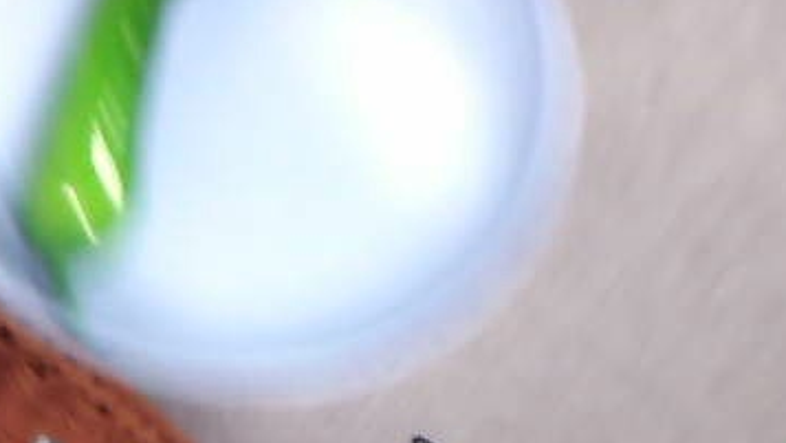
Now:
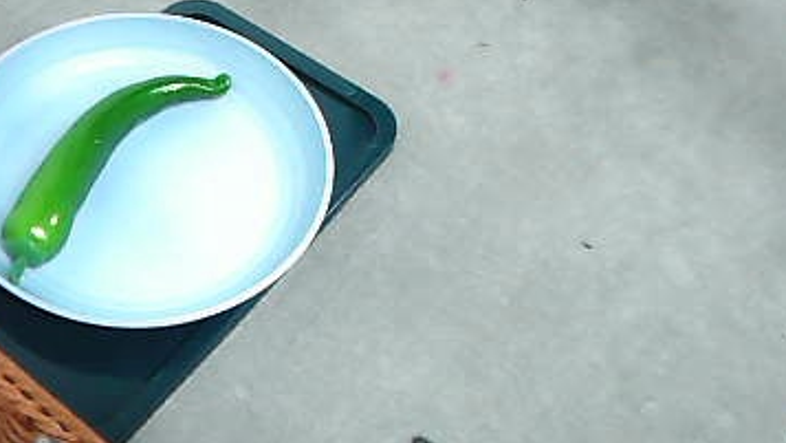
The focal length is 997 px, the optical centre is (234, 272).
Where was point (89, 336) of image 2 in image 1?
hidden
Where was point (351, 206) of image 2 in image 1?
hidden
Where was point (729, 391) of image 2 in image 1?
out of view
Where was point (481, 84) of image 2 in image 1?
out of view
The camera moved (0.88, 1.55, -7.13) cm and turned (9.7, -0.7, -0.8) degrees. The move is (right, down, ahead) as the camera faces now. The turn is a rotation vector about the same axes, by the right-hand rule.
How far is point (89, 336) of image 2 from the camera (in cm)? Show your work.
Same point in image 1: hidden, so can't triangulate
Depth by eye ≈ 48.3 cm
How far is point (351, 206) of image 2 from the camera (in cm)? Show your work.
Same point in image 1: hidden, so can't triangulate
Depth by eye ≈ 53.4 cm
